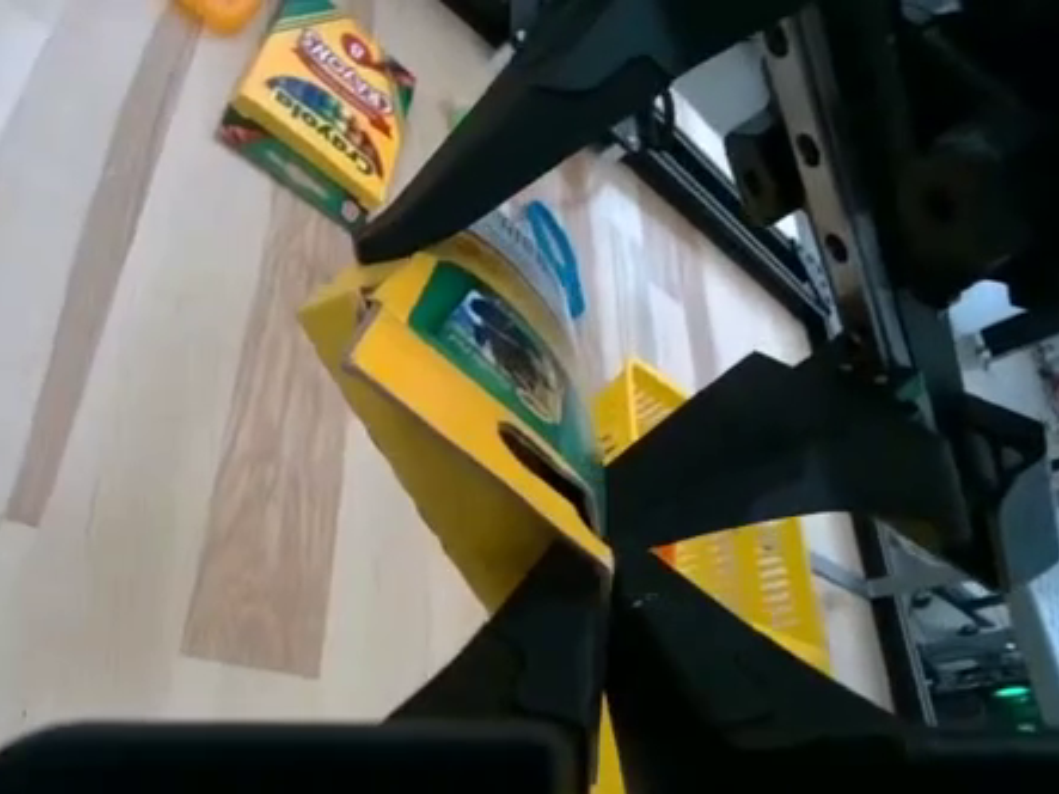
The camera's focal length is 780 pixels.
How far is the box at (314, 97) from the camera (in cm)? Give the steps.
Actual span ≈ 6.9 cm
Edge pixels: (257, 57), (395, 156)
Span in pixels = √((395 − 257)² + (156 − 57)²) = 170 px
Distance = focal length × actual span / span in pixels = 780 × 6.9 / 170 = 31.7 cm
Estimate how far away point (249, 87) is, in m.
0.306
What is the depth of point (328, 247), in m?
0.320
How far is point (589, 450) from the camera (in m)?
0.115
